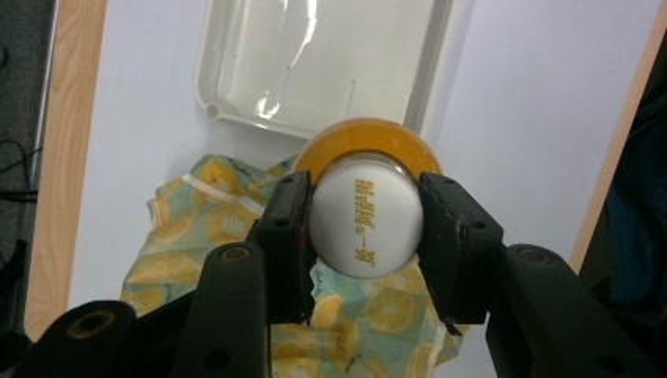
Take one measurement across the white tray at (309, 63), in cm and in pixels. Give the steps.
True size: about 21.2 cm
Edge pixels: (197, 69), (434, 69)
Size in pixels = 434 - 197 = 237 px
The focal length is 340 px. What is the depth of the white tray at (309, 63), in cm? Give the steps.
Depth = focal length * true size / size in pixels = 340 * 21.2 / 237 = 30.4 cm
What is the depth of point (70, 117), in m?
0.388
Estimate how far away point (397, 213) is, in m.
0.091
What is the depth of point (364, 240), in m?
0.093
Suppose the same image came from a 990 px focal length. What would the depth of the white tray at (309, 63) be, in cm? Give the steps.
Depth = focal length * true size / size in pixels = 990 * 21.2 / 237 = 88.6 cm
